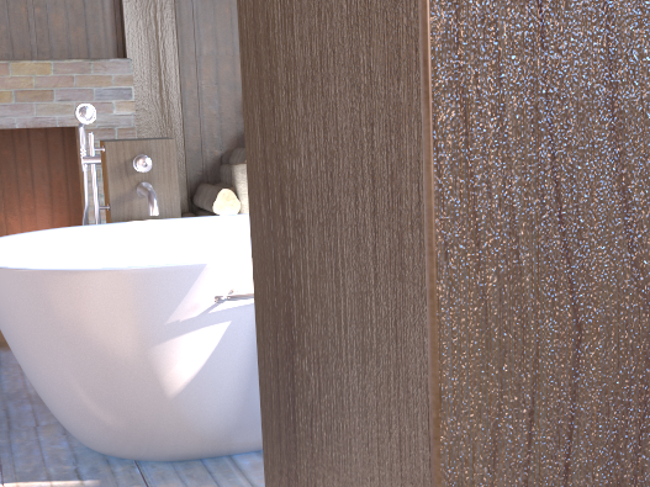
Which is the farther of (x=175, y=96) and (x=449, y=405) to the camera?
(x=175, y=96)

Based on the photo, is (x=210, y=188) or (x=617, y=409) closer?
(x=617, y=409)

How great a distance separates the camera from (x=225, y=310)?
3.18 metres

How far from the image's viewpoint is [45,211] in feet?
22.3

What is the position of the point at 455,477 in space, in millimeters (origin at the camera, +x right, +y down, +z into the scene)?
(44, 78, 360)

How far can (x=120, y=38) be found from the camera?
566 centimetres

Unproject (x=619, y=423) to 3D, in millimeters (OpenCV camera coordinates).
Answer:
(104, 63, 377)

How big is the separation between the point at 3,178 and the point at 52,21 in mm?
1459

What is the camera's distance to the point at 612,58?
0.36 meters

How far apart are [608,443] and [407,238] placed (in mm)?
103

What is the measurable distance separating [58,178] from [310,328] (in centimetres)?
651

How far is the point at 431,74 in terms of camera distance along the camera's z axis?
0.34 metres

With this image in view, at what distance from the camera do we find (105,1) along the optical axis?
18.4 feet

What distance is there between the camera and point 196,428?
3308 mm

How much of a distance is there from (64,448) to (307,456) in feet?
10.7

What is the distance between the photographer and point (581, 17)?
35 centimetres

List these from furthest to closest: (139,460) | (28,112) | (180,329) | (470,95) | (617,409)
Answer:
(28,112)
(139,460)
(180,329)
(617,409)
(470,95)

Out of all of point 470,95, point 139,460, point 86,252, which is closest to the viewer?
point 470,95

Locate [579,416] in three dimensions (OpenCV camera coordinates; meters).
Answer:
(0.09, 0.06, 0.37)

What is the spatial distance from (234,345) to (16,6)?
295cm

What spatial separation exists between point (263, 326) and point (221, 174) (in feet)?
17.4

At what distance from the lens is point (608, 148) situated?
1.19ft
